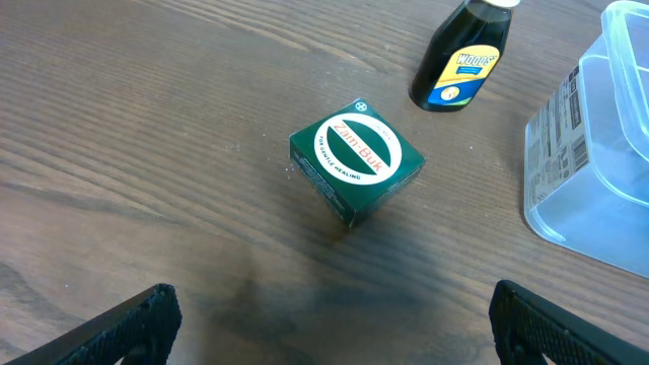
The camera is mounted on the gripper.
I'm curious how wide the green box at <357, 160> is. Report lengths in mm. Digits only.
66
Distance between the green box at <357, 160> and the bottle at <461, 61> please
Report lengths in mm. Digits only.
106
